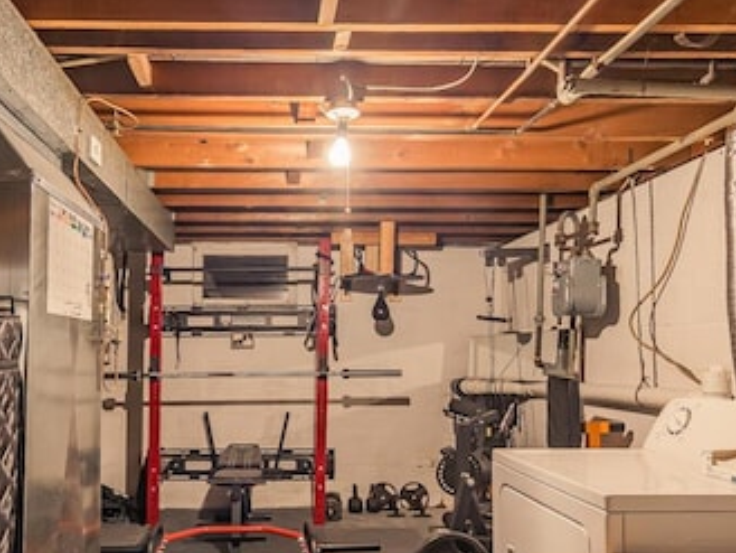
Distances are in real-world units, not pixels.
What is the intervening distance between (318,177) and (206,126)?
107 cm

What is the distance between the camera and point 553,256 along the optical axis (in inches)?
195

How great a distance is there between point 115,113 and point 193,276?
291cm

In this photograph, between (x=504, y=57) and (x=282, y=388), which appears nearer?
(x=504, y=57)

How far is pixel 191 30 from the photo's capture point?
1988 mm

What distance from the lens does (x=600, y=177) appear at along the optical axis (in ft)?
13.1

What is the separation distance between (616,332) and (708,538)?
2.30 m

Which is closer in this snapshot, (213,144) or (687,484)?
(687,484)

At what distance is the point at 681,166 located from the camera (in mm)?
3379

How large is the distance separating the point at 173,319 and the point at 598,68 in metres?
3.86

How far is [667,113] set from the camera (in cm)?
318

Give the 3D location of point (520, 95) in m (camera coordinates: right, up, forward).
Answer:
(0.55, 0.67, 2.65)

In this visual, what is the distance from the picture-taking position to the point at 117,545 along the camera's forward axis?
13.7 feet

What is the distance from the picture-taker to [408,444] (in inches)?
222

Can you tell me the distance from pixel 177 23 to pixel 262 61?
0.49 m

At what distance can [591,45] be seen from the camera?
2261 millimetres

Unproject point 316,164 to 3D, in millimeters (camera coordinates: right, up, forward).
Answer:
(-279, 562, 3437)

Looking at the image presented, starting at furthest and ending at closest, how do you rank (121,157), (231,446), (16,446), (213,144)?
(231,446) > (213,144) > (121,157) > (16,446)

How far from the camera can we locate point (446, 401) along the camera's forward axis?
575 centimetres

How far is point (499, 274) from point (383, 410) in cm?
149

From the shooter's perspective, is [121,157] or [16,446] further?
[121,157]

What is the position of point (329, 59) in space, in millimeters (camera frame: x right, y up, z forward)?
(-138, 710, 2255)

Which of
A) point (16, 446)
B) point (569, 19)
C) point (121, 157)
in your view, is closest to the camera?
point (16, 446)
